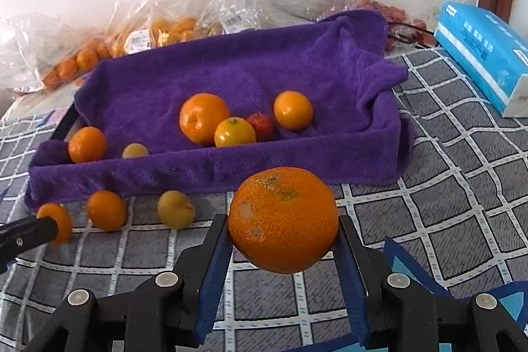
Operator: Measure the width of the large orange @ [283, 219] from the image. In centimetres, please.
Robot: 4.0 centimetres.
